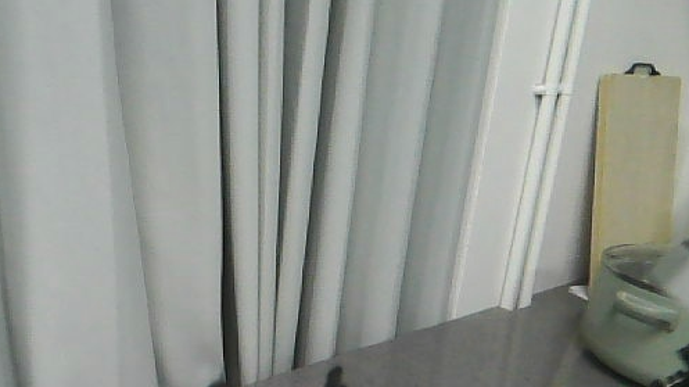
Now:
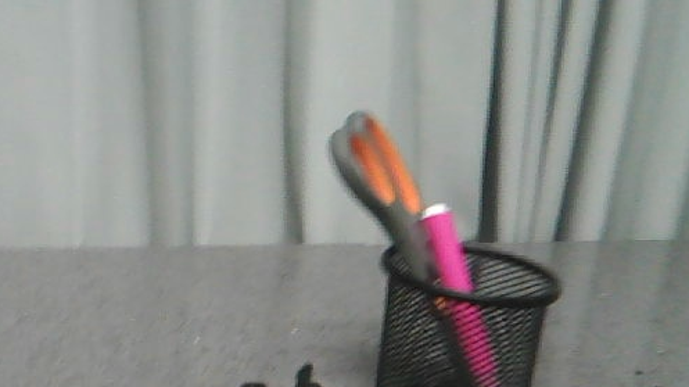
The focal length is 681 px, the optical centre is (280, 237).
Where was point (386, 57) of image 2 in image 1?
[103, 255]
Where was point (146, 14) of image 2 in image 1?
out of view
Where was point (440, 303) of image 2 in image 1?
out of view
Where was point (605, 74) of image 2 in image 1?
[320, 220]
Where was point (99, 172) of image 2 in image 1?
out of view
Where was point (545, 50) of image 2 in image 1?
[263, 212]
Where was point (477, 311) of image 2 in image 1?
out of view
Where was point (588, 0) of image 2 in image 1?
[297, 163]
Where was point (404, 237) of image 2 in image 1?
out of view
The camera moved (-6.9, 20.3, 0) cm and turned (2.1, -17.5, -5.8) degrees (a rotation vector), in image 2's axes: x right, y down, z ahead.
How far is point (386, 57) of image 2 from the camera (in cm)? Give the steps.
Same point in image 1: (103, 255)
Lens distortion: small
Without the rotation = (103, 255) rotated by (-2.1, 17.5, 5.8) degrees = (312, 272)
Shift in y = 272 - 57 = 215 px
Pixels from centre = 272 - 237 = 35 px
Depth = (focal length * move down - pixels from centre * move ahead) / shift = (681 * 20.3 - 35 * 0) / 215 = (13824.3 - 0) / 215 = 13824.3 / 215 = 64.3 cm
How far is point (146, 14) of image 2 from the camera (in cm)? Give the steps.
Same point in image 1: out of view, so can't triangulate
Estimated depth: about 58.6 cm
